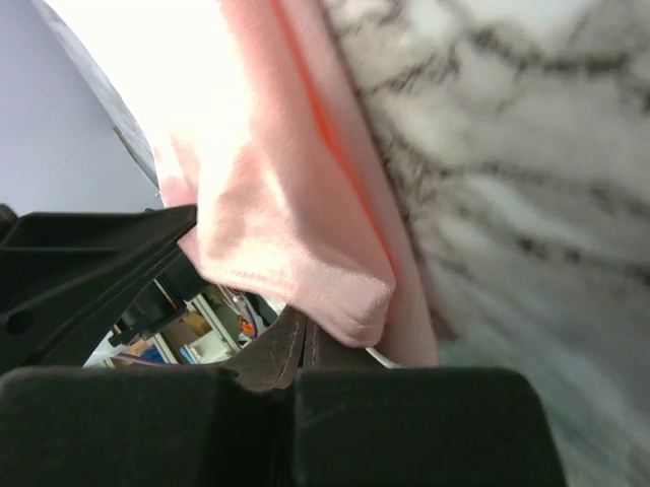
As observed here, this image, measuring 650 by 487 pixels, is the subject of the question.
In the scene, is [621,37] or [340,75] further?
[340,75]

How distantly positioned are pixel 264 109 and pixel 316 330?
0.056 metres

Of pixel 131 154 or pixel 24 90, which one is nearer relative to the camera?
pixel 24 90

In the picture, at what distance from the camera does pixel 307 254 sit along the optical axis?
92 mm

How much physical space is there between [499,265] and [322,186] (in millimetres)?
36

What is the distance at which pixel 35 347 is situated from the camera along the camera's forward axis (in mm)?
148

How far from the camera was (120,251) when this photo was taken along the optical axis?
0.173 metres

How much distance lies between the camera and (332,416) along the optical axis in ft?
0.103

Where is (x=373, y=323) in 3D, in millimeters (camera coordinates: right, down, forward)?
(10, 18, 92)

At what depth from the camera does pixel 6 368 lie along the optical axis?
0.141 meters

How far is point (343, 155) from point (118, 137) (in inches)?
26.81

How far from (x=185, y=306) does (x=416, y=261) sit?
46.0 centimetres

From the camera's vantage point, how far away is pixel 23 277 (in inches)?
6.60

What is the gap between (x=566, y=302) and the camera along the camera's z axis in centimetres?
5.7

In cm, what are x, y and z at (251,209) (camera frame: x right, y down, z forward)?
(-2.2, -1.0, 11.4)

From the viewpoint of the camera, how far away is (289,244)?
9.6cm

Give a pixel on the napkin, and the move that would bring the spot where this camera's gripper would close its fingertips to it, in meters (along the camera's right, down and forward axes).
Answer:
(350,304), offset (0.011, -0.006, -0.056)

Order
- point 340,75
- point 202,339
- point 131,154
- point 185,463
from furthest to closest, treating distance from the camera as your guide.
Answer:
point 202,339
point 131,154
point 340,75
point 185,463
